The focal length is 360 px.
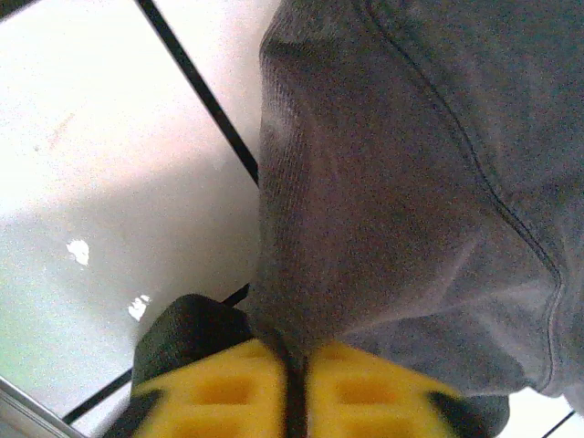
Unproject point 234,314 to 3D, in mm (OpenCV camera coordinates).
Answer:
(-18, 31, 119)

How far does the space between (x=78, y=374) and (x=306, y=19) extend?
0.426 feet

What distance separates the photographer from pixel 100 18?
9.0cm

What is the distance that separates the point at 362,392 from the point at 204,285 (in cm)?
6.5

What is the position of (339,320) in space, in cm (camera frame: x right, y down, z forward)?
(1.3, 2.6, 9.5)

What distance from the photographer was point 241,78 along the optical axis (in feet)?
0.342

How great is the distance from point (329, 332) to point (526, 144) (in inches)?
4.66

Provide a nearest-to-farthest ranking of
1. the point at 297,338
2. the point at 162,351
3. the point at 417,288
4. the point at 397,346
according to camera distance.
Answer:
the point at 297,338
the point at 162,351
the point at 417,288
the point at 397,346

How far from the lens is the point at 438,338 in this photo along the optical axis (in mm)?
156

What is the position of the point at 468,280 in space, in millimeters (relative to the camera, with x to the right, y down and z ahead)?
(74, 25, 148)

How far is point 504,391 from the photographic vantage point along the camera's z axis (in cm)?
17.4

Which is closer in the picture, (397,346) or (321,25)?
(321,25)

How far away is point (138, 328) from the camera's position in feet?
0.380

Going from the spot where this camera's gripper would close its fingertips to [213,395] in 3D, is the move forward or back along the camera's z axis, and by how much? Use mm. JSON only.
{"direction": "back", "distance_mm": 26}

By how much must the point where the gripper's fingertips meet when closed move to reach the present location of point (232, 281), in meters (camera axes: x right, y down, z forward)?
(-0.021, -0.014, 0.028)

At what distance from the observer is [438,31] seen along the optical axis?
11.8cm

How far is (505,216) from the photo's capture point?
0.149 metres

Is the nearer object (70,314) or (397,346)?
(70,314)

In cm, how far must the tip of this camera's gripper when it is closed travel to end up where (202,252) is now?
4.4

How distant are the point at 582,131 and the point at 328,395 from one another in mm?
161

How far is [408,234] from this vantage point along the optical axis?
125 mm

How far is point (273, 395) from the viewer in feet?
0.205

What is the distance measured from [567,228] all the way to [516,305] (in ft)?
0.136

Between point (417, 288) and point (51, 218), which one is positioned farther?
point (417, 288)

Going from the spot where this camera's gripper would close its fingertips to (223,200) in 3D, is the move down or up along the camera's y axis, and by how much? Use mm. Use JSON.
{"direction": "up", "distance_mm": 41}

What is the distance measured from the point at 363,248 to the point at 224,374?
6.1 cm

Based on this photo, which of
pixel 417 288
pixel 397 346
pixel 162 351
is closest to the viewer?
pixel 162 351
